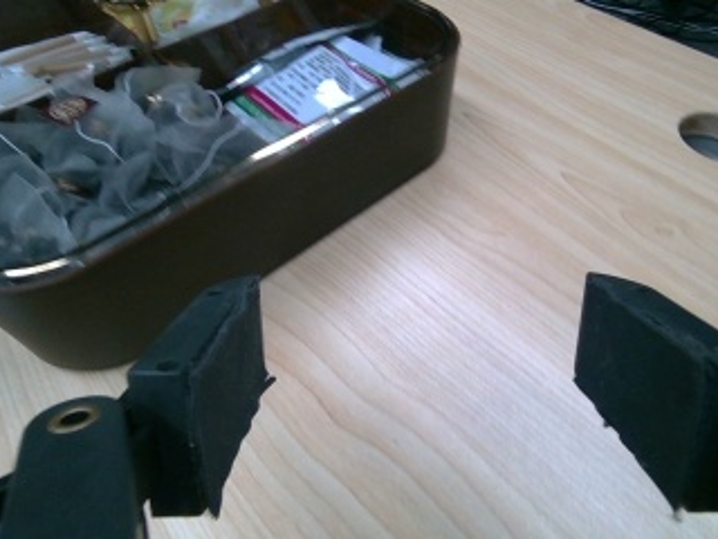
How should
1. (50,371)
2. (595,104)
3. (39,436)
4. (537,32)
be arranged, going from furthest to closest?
(537,32), (595,104), (50,371), (39,436)

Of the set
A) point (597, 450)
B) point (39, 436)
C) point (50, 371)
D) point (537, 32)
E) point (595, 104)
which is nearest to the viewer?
point (39, 436)

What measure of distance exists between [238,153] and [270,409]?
10.9 cm

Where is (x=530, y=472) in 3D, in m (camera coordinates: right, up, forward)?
(0.065, -0.077, 0.181)

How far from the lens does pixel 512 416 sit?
0.194m

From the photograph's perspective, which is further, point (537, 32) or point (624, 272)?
point (537, 32)

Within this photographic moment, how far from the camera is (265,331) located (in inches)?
8.71

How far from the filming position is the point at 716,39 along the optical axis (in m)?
1.517

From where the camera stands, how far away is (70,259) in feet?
0.549

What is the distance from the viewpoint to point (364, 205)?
256mm

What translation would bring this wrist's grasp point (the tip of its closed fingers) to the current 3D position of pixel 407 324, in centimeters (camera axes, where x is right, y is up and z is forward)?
(0.9, -1.8, 10.9)

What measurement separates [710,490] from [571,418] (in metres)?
0.132

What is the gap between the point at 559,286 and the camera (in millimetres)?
230

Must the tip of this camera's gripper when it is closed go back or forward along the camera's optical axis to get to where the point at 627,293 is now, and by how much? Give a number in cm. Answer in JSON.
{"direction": "back", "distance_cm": 2.5}

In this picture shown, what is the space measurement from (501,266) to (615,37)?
247 millimetres

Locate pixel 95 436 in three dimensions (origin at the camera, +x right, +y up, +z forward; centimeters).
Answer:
(-3.3, -2.1, 6.1)

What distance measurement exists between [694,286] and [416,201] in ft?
0.469

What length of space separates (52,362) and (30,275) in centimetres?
6.2

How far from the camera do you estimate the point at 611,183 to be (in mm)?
269

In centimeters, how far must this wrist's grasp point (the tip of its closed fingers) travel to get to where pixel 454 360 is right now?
10.7

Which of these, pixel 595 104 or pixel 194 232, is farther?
pixel 595 104

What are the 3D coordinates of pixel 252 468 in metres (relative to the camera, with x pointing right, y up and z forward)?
(-0.040, -0.076, 0.187)

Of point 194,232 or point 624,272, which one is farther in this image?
point 624,272

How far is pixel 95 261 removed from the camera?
16.8 cm

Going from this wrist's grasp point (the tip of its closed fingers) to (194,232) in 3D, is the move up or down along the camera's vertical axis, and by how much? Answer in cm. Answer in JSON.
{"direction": "up", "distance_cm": 2.0}

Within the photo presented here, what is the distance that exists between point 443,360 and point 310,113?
130mm

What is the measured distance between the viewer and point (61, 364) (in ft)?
0.681
